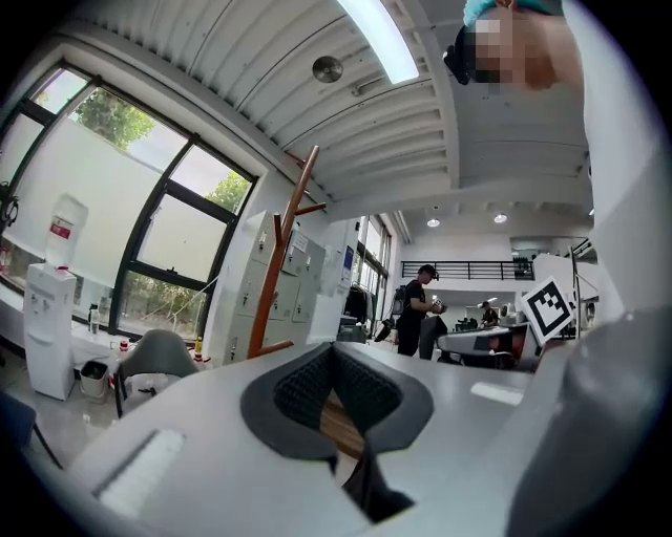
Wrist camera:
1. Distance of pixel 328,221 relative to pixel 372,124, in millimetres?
1709 millimetres
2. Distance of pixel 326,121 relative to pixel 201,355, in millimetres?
2581 millimetres
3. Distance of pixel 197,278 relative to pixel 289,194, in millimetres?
1568 millimetres
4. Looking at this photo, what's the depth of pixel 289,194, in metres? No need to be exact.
2.08 metres
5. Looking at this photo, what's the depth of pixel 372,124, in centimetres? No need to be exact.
128 centimetres
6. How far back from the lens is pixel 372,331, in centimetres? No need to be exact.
523 centimetres
